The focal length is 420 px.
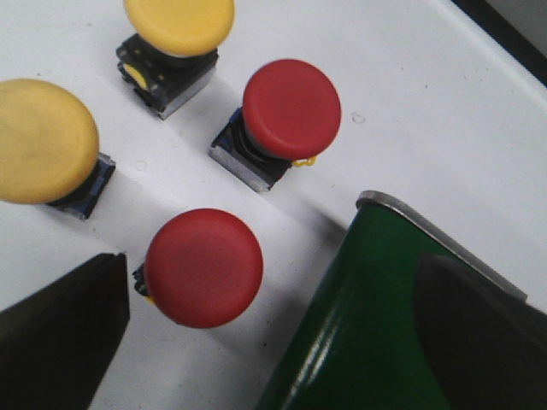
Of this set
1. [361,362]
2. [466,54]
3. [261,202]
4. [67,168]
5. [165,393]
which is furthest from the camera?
[466,54]

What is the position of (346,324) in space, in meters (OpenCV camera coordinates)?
(0.027, 0.051, 0.155)

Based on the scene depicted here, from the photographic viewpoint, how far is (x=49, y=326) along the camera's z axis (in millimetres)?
69

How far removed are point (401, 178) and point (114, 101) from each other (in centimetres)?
16.8

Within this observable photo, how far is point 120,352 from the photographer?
0.192 m

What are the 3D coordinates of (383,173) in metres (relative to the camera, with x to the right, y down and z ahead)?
(0.066, -0.007, 0.253)

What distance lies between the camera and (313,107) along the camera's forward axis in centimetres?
15.7

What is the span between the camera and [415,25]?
0.278 meters

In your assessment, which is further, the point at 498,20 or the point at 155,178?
the point at 498,20

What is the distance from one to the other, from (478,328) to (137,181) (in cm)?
16.7

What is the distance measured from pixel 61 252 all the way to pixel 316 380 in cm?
12.5

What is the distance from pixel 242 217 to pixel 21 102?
0.387 ft

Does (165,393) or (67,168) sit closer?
(67,168)

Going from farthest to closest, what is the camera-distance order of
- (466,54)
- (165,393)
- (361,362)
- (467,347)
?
1. (466,54)
2. (165,393)
3. (361,362)
4. (467,347)

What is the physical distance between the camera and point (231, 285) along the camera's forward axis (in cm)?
13.8

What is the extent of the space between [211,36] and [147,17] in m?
0.022

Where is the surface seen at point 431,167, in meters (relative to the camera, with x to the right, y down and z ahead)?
(0.099, -0.011, 0.265)

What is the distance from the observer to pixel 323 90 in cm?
15.9

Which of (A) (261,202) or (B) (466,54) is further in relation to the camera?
(B) (466,54)

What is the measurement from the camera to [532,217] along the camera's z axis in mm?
285

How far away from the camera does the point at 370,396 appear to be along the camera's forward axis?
0.152m

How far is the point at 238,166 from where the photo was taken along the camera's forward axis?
20.5 cm

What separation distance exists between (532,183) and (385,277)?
0.623ft
